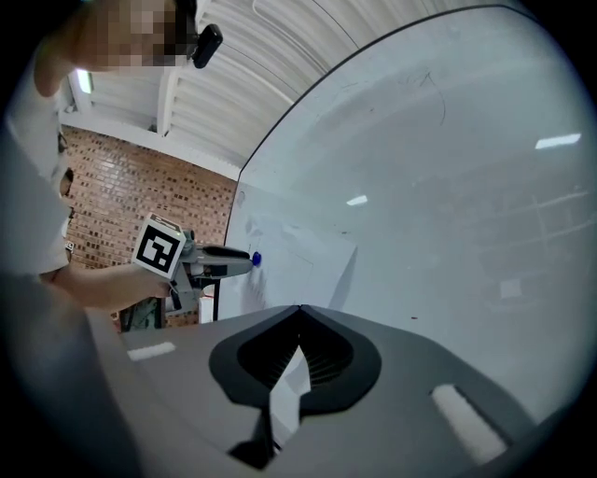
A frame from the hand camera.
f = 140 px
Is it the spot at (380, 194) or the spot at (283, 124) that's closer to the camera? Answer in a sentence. For the spot at (380, 194) versus the spot at (283, 124), closer to the camera is the spot at (380, 194).
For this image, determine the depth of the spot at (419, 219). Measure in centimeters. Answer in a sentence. In camera coordinates, the spot at (419, 219) has a depth of 8.9 centimeters.
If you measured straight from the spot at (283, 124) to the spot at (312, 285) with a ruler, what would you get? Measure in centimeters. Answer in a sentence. The real-world distance between the spot at (283, 124) and the spot at (312, 285) is approximately 45.0 centimeters.
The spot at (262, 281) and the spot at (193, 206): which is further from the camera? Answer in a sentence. From the camera's viewpoint, the farther of the spot at (262, 281) and the spot at (193, 206) is the spot at (193, 206).
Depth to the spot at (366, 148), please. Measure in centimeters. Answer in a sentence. The z-distance from the camera to the spot at (366, 148) is 13.7 centimeters.
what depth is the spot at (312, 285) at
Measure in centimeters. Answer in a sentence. In this image, the depth of the spot at (312, 285) is roughly 15.9 centimeters.
